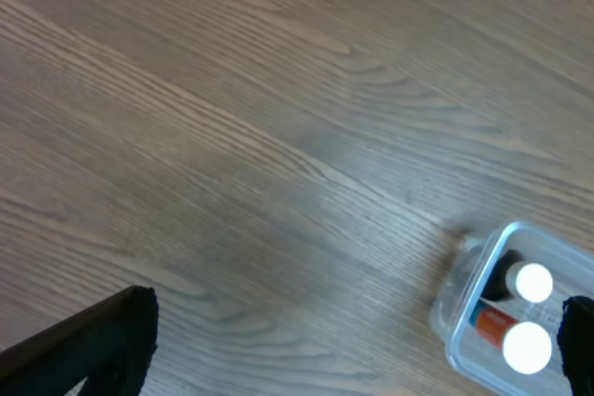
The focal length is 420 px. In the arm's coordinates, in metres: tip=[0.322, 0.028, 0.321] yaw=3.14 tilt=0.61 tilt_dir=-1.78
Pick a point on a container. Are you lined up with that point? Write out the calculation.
Container: pixel (585, 278)
Where the gripper would land if it went straight down: (308, 241)
Error right in the image ≈ 0.293 m
Error up in the image ≈ -0.038 m
Image right, in the arm's axes = (cos(yaw), sin(yaw)) = (cos(3.14), sin(3.14)) = (-1.000, 0.002)
Image up, in the arm's axes = (-sin(yaw), cos(yaw)) = (-0.002, -1.000)
Move = error right × image right + error up × image up = 0.293 × (-1.000, 0.002) + (-0.038) × (-0.002, -1.000) = (-0.293, 0.039) m
Goal = tip + move = (0.322, 0.028) + (-0.293, 0.039) = (0.029, 0.067) m
Length of the move = √((-0.293)² + 0.039²) = 0.296 m
Lined up (within 0.02 m)? 0.296 ≥ 0.02, so no
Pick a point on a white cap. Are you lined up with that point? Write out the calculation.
White cap: pixel (528, 343)
Where the gripper would land if it went straight down: (308, 241)
Error right in the image ≈ 0.149 m
Error up in the image ≈ -0.063 m
Image right, in the arm's axes = (cos(yaw), sin(yaw)) = (cos(3.14), sin(3.14)) = (-1.000, 0.002)
Image up, in the arm's axes = (-sin(yaw), cos(yaw)) = (-0.002, -1.000)
Move = error right × image right + error up × image up = 0.149 × (-1.000, 0.002) + (-0.063) × (-0.002, -1.000) = (-0.149, 0.063) m
Goal = tip + move = (0.322, 0.028) + (-0.149, 0.063) = (0.173, 0.091) m
Length of the move = √((-0.149)² + 0.063²) = 0.162 m
Lined up (within 0.02 m)? 0.162 ≥ 0.02, so no
